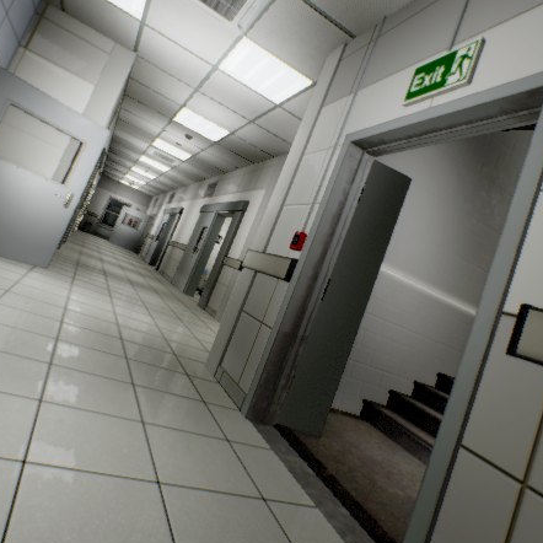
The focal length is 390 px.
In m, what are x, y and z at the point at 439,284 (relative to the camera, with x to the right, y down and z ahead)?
(1.89, 0.12, 4.54)

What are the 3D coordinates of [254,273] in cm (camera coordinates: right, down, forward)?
(-15, 0, 348)

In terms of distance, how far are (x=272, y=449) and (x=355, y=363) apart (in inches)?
75.6

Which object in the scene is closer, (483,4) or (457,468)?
(457,468)

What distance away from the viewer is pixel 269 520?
1.72 metres

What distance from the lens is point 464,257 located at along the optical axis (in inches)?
184

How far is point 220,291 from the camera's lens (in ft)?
24.7

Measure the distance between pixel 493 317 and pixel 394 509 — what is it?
141 centimetres

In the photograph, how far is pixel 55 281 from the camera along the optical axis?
4.68 metres

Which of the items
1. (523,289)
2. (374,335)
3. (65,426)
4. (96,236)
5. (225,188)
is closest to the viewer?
(523,289)

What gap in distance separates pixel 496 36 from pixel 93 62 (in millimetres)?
5125

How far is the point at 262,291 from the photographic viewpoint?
129 inches

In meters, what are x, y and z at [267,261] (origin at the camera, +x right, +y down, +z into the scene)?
(-0.04, -0.10, 3.28)

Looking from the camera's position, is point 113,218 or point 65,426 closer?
point 65,426

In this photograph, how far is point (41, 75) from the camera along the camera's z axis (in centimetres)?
491

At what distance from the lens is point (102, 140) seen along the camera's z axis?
5.12 meters

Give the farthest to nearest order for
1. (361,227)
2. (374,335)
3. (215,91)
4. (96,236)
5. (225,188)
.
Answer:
(96,236) → (225,188) → (215,91) → (374,335) → (361,227)

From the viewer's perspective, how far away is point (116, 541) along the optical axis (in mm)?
1258

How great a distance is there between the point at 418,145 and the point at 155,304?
470cm

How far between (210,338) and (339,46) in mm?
3683

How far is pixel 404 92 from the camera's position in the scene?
252 centimetres

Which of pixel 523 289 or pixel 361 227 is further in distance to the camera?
pixel 361 227

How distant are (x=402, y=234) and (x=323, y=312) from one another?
69.9 inches
